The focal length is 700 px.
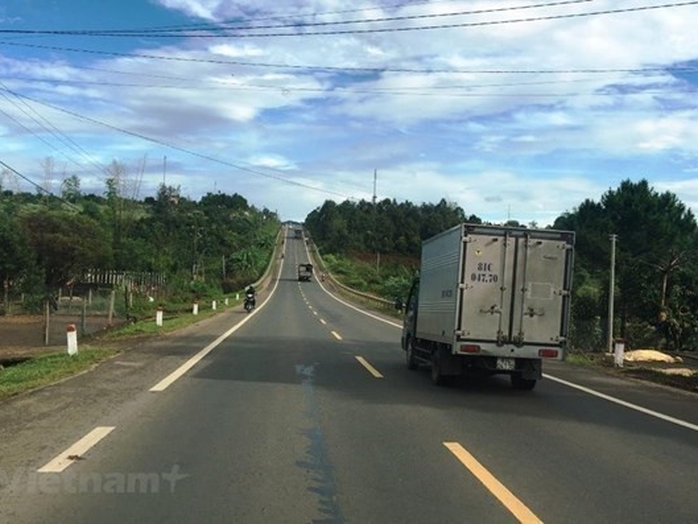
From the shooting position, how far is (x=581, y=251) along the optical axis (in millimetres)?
68935

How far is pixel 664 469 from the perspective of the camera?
6927 mm

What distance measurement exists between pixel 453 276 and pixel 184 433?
18.8 ft

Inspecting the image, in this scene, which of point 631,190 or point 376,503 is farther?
point 631,190

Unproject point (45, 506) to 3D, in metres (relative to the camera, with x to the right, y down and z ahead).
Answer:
(-2.32, 1.86, 5.42)

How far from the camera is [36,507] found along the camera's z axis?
17.7 feet

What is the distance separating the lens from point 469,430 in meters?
8.54

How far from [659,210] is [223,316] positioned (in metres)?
50.0

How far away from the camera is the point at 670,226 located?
6895 centimetres

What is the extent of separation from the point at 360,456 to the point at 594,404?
18.1 feet

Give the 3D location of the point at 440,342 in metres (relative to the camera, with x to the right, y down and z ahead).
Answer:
(1.65, 1.45, 12.68)

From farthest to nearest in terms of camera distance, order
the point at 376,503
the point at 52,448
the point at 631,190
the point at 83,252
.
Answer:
the point at 631,190 > the point at 83,252 > the point at 52,448 > the point at 376,503

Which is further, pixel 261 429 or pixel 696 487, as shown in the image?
pixel 261 429

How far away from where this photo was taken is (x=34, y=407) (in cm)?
967

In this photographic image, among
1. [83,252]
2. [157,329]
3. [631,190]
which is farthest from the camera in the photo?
[631,190]

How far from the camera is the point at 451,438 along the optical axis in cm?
805

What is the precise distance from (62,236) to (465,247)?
177 feet

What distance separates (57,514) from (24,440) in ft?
9.05

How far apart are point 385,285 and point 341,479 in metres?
68.3

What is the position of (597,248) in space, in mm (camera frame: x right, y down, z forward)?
(23793, -1260, 67042)

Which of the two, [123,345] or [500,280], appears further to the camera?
[123,345]

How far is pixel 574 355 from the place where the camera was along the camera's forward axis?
833 inches

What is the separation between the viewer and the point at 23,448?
727 cm
